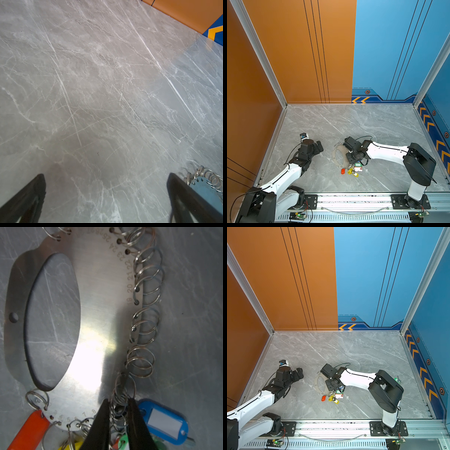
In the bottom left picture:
Prompt: From where this photo was taken, how far away is the plate located at x=98, y=309?
Response: 4.4 inches.

Prompt: Need the left-right offset of the plate located at x=98, y=309 wrt the fingertips.
Response: Left by 0.6 inches.

